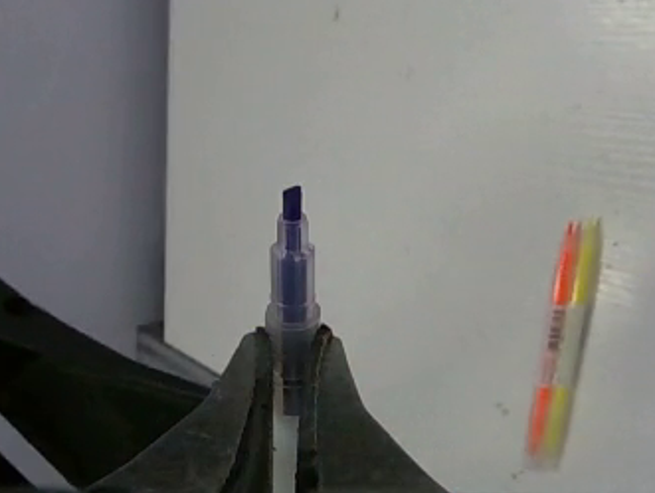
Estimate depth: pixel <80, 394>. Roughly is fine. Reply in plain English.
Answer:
Somewhere near 19 cm.
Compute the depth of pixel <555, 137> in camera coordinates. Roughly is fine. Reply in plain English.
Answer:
42 cm.
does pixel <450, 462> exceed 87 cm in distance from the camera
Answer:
no
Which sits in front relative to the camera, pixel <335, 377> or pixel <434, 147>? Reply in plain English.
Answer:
Pixel <335, 377> is closer to the camera.
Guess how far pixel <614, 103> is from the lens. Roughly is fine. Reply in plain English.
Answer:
I'd estimate 39 cm.
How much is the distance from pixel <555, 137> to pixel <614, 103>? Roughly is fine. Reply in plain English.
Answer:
Somewhere around 4 cm.
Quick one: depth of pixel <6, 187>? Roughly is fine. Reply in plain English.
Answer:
It's about 67 cm away.
